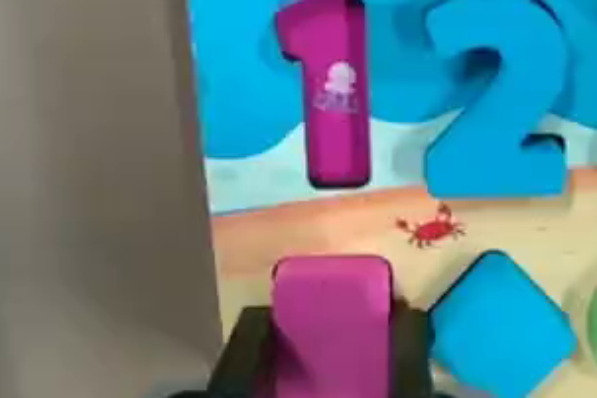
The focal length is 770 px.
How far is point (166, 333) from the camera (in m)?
0.173
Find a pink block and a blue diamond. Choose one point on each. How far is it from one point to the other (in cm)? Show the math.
Pink block: pixel (330, 335), depth: about 14.5 cm
Blue diamond: pixel (505, 324), depth: about 16.3 cm
Offset in the image plane: about 3.6 cm
Depth offset = 16.3 - 14.5 = 1.8 cm
Straight-line distance = sqrt(offset in the image plane^2 + depth offset^2) = sqrt(3.6^2 + 1.8^2) = 4.0 cm
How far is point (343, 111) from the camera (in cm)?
15.6
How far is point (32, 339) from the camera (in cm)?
17.3
